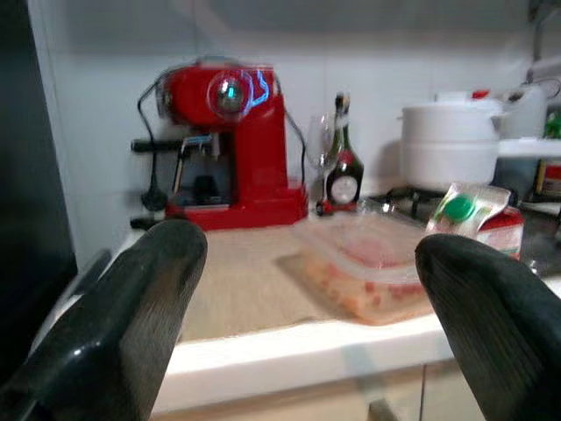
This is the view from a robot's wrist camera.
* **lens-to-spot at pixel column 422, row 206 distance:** 70cm.
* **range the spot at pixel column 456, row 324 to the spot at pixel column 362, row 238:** 33cm.
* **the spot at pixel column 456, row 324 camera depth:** 8cm.
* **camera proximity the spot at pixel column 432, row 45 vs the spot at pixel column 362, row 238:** The spot at pixel column 362, row 238.
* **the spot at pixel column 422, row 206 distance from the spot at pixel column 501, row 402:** 67cm.
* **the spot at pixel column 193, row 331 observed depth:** 32cm.
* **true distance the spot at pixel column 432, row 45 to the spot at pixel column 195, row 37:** 57cm.
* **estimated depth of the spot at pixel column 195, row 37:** 75cm.
